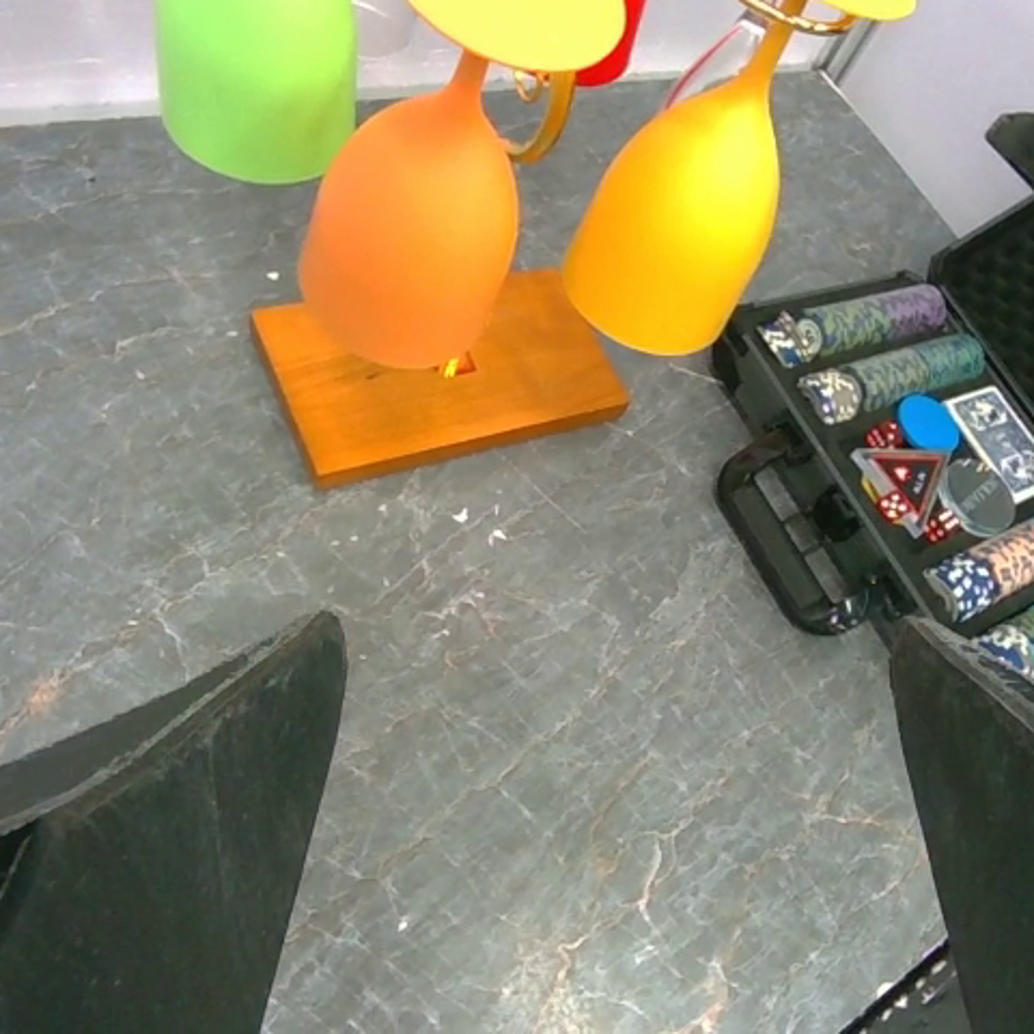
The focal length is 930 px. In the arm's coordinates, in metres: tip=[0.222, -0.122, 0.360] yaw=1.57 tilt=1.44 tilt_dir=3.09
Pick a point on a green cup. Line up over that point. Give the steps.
Green cup: at (253, 54)
Going straight down, the gripper lands at: (377, 933)
Error right in the image: about -0.110 m
Error up in the image: about 0.278 m
Image right, in the arm's axes = (cos(yaw), sin(yaw)) = (cos(1.57), sin(1.57)) = (0.001, 1.000)
Image up, in the arm's axes = (-sin(yaw), cos(yaw)) = (-1.000, 0.001)
Move = error right * image right + error up * image up = -0.110 * (0.001, 1.000) + 0.278 * (-1.000, 0.001) = (-0.278, -0.110) m
Goal = tip + move = (0.222, -0.122) + (-0.278, -0.110) = (-0.056, -0.232) m
Distance to move = sqrt((-0.278)^2 + (-0.110)^2) = 0.299 m
Already lined up (within 0.02 m)? 0.299 >= 0.02, so no
